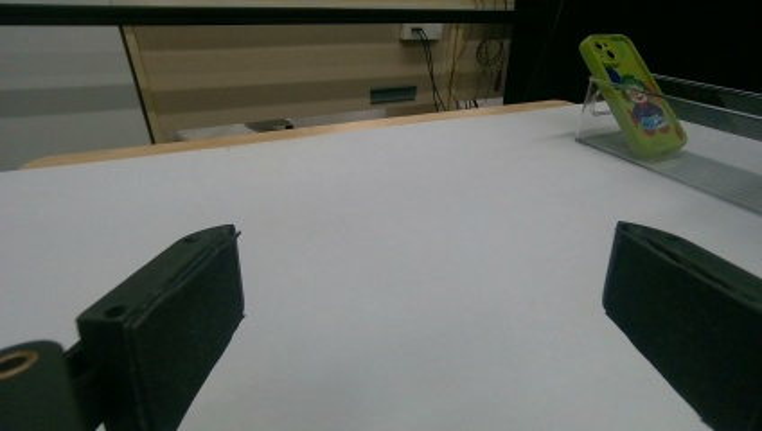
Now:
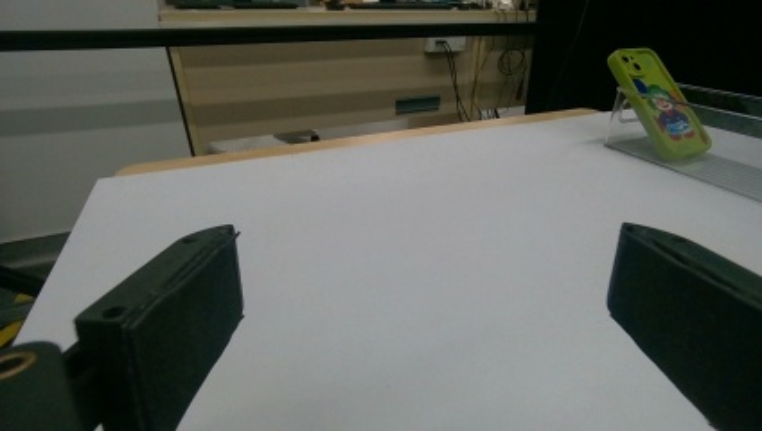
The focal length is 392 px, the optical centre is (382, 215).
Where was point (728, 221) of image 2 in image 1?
[704, 228]
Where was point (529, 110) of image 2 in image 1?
[506, 101]
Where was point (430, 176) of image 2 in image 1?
[380, 174]
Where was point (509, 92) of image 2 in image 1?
[487, 83]
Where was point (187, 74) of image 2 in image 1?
[145, 58]
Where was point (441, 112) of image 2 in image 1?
[417, 102]
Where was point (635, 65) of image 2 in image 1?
[608, 53]
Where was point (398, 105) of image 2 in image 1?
[373, 94]
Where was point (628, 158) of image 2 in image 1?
[599, 155]
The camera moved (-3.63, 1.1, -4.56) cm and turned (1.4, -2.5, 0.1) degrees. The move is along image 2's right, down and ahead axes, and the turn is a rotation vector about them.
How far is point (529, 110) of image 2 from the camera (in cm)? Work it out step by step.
Same point in image 1: (506, 101)
Lens distortion: small
Corrected for the turn = (506, 101) rotated by (-1.4, 2.5, -0.1) degrees = (524, 109)
Disparity in x = 524 - 529 = -5 px, too small to triangulate
Depth ~ 161.8 cm
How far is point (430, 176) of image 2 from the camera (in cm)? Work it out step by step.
Same point in image 1: (380, 174)
Lens distortion: small
Corrected for the turn = (380, 174) rotated by (-1.4, 2.5, -0.1) degrees = (397, 184)
Disparity in x = 397 - 430 = -33 px
Pixels from centre = 397 - 382 = 15 px
Depth = (focal length * move right - pixels from centre * move ahead) / disparity = (392 * (-3.63) - 15 * (-4.56)) / (-33) = (-1422.96 - (-68.4)) / (-33) = -1354.56 / (-33) = 41.0 cm
